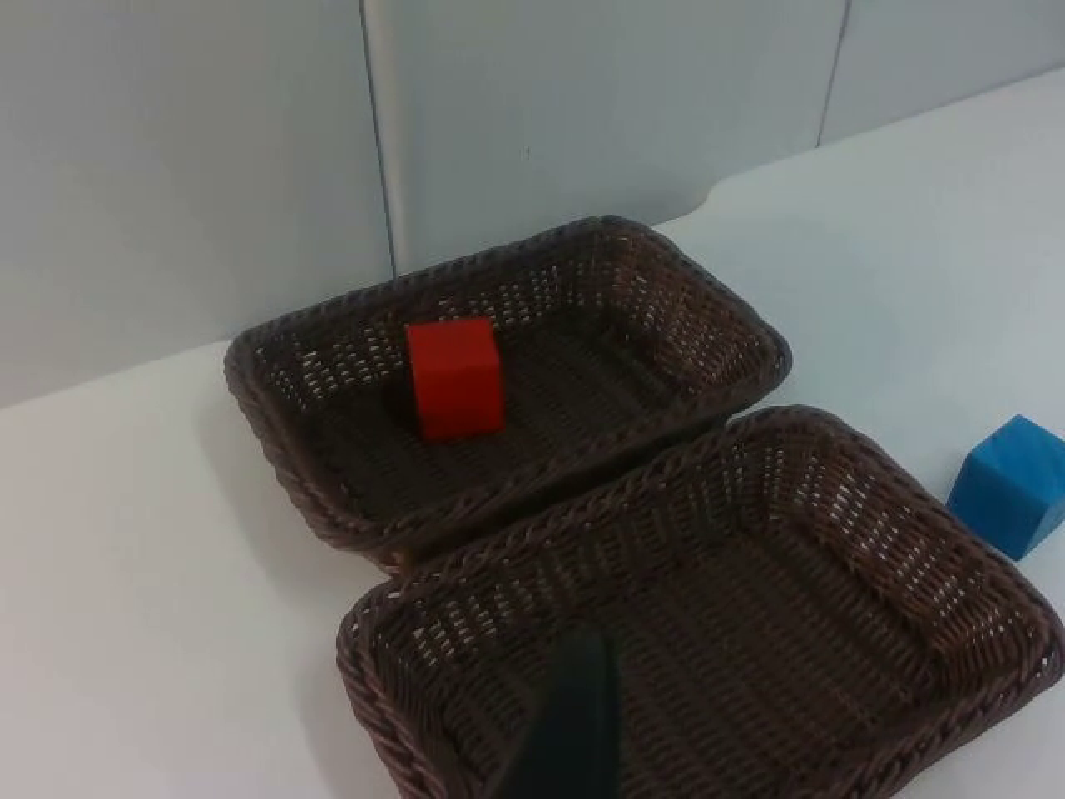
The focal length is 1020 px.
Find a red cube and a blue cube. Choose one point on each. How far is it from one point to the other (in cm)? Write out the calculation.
Red cube: at (453, 353), depth ≈ 58.1 cm
Blue cube: at (1007, 495), depth ≈ 54.8 cm
Gap in the image plane ≈ 30.8 cm
Depth gap = 58.1 - 54.8 = 3.3 cm
Straight-line distance = √(gap in the image plane² + depth gap²) = √(30.8² + 3.3²) = 31.0 cm
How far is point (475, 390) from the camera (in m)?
0.58
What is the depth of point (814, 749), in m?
0.47
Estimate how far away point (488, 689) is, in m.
0.49
